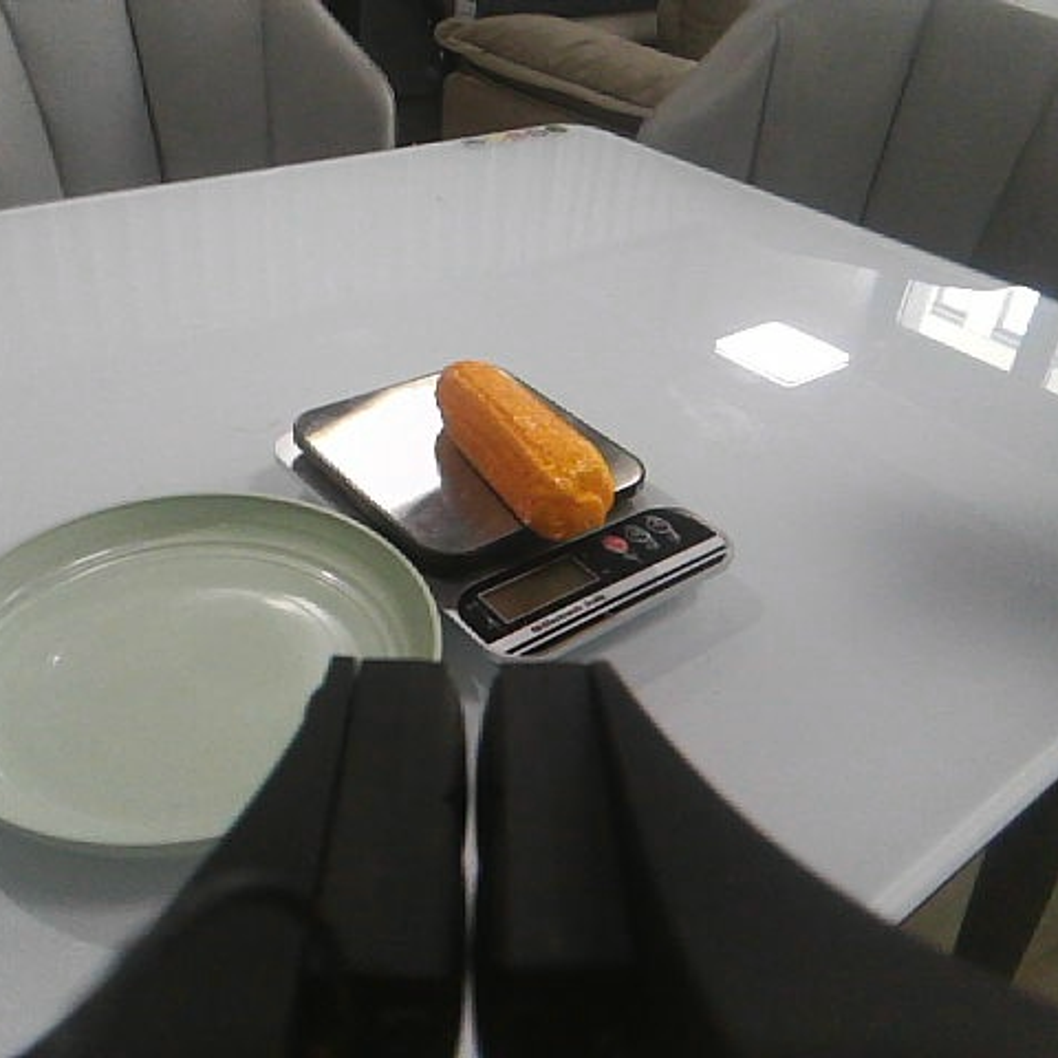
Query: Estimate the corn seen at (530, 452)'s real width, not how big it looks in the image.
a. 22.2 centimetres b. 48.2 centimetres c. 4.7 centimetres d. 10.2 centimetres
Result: c. 4.7 centimetres
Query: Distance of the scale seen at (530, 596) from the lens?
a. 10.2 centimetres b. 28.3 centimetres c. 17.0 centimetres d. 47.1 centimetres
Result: d. 47.1 centimetres
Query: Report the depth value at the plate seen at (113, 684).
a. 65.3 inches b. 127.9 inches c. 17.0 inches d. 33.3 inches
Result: c. 17.0 inches
